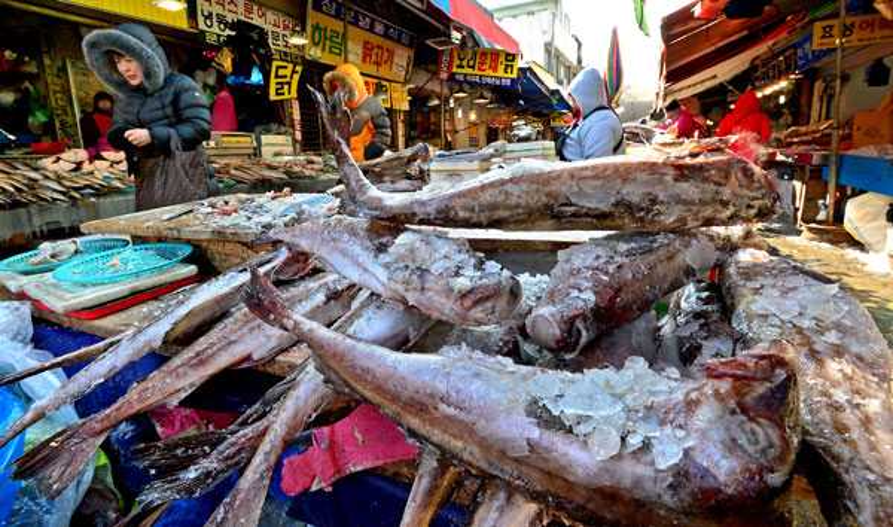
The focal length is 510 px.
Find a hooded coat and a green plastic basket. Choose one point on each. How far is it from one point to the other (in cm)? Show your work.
Hooded coat: at (154, 115), depth ≈ 195.1 cm
Green plastic basket: at (122, 264), depth ≈ 121.4 cm
Offset across the image ≈ 66.6 cm
Depth offset = 195.1 − 121.4 = 73.7 cm
Distance = √(offset across the image² + depth offset²) = √(66.6² + 73.7²) = 99.3 cm
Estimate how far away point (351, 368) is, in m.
0.547
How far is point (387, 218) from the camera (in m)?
0.755
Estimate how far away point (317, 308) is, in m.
0.783
